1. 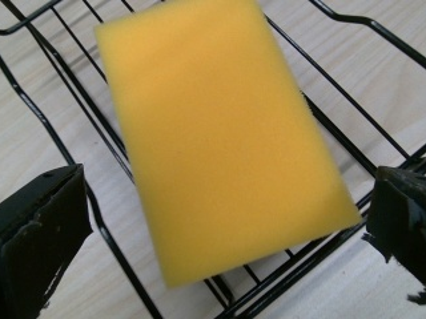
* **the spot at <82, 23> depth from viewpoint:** 20.5 cm
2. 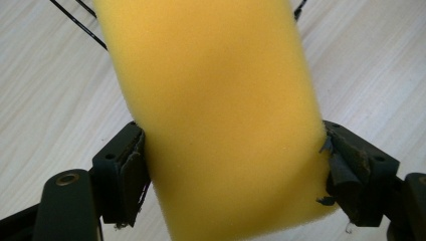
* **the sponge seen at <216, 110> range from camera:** 7.8 cm
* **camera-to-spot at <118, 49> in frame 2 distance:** 8.5 cm
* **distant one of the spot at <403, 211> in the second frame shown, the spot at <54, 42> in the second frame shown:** the spot at <54, 42> in the second frame shown
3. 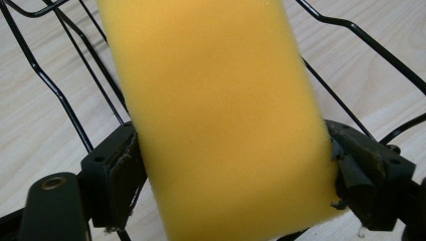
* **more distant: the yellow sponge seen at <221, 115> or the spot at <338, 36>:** the spot at <338, 36>
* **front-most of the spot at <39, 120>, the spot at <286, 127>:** the spot at <286, 127>
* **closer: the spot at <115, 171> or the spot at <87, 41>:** the spot at <115, 171>
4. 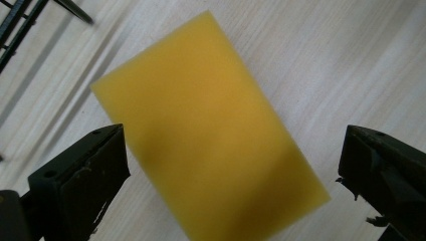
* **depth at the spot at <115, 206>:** 14.1 cm
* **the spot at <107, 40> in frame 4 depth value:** 14.0 cm
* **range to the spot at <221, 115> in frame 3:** 7.9 cm
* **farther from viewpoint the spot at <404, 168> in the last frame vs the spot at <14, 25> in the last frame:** the spot at <14, 25> in the last frame
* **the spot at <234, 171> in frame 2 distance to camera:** 7.8 cm
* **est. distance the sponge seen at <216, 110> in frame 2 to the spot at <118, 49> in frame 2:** 4.6 cm
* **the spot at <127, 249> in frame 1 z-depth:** 16.4 cm
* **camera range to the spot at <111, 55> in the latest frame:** 14.0 cm
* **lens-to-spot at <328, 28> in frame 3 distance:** 17.1 cm
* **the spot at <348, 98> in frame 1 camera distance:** 17.9 cm
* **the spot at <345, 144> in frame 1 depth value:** 17.2 cm
